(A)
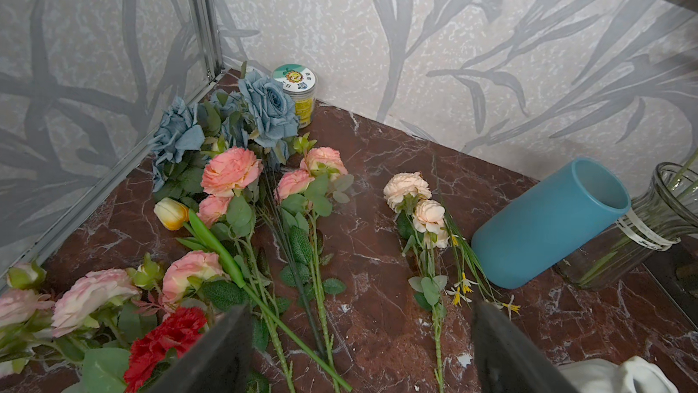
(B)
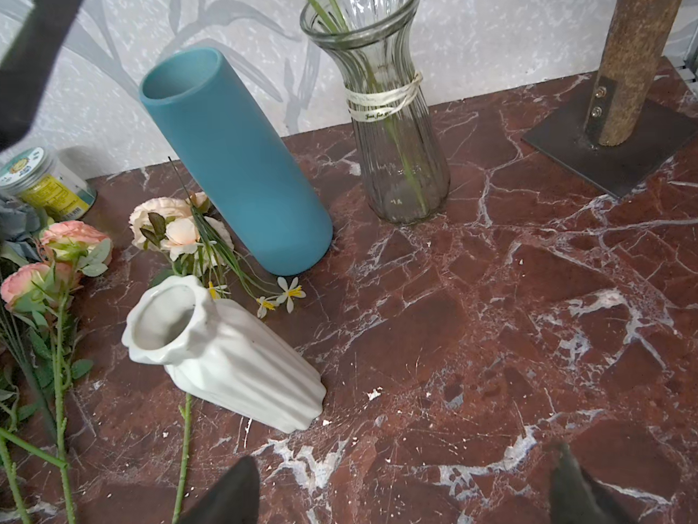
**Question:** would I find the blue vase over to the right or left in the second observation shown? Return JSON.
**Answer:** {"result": "left"}

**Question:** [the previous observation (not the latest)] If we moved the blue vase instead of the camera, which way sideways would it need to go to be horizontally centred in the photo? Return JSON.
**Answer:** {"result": "left"}

